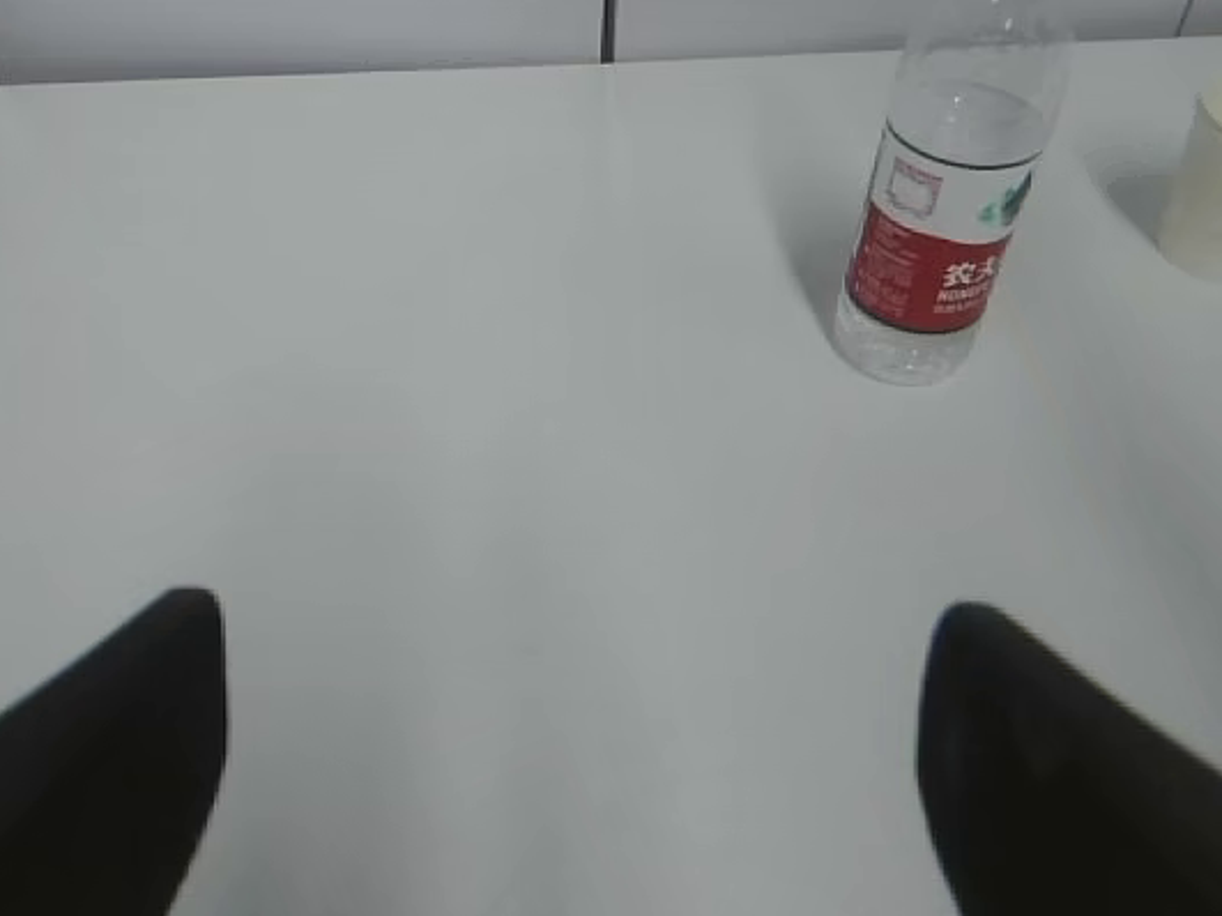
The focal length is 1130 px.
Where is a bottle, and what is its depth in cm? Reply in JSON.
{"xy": [986, 63], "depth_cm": 41.6}
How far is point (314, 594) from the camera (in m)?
0.426
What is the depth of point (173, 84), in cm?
70.7
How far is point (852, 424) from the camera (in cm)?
49.4
